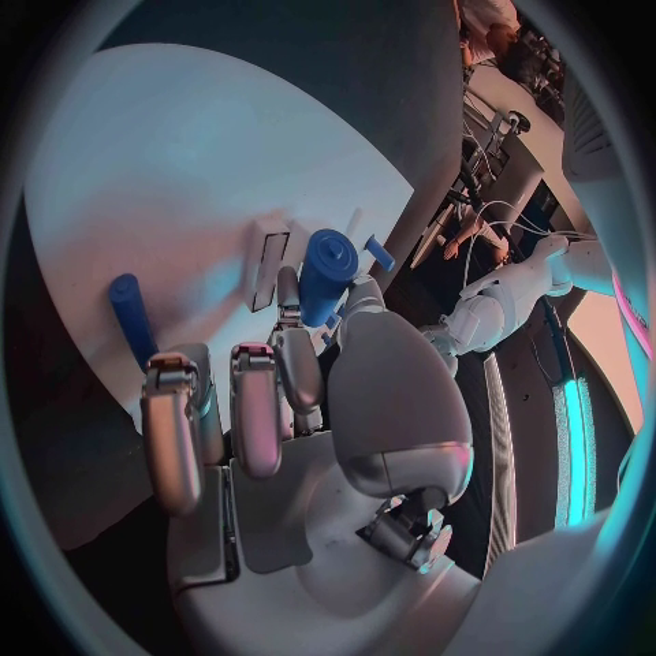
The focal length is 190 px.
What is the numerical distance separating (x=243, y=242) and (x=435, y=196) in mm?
532

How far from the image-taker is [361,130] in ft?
0.35

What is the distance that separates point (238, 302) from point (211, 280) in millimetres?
34

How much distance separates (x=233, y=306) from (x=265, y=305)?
26 mm

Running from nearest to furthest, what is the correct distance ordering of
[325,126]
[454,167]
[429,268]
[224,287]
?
[325,126]
[224,287]
[454,167]
[429,268]

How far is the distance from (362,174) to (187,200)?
14.1cm

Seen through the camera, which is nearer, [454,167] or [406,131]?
[406,131]

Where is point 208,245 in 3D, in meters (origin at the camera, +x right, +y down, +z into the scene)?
(-0.062, -0.036, 0.084)

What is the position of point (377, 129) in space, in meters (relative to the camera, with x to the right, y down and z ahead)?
(0.046, -0.134, 0.116)

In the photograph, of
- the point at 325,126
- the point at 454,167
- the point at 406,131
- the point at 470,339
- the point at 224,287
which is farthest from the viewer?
the point at 454,167

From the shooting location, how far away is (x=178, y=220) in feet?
0.21

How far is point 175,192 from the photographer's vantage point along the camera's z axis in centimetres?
5.5

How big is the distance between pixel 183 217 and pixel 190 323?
0.06 meters

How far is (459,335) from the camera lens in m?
0.28

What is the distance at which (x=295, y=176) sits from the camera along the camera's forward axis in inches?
3.90

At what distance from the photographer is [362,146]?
119 millimetres

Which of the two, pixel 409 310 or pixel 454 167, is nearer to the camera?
pixel 454 167

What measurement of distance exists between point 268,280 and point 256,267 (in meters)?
0.01

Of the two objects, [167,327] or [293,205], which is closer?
[167,327]

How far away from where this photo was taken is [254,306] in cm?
13.2

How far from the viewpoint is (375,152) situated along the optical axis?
133 mm

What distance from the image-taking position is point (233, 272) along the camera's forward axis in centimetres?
11.0

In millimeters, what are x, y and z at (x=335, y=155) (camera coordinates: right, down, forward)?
(9, -97, 108)
